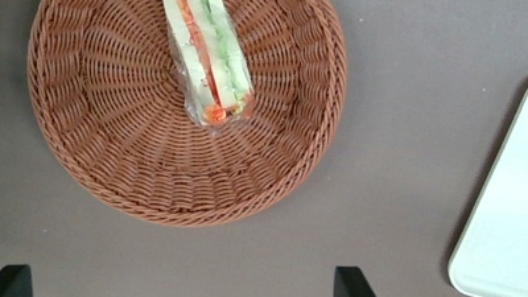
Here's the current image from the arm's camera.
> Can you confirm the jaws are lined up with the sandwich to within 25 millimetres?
no
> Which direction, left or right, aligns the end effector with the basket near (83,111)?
left
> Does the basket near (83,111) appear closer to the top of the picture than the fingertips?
yes
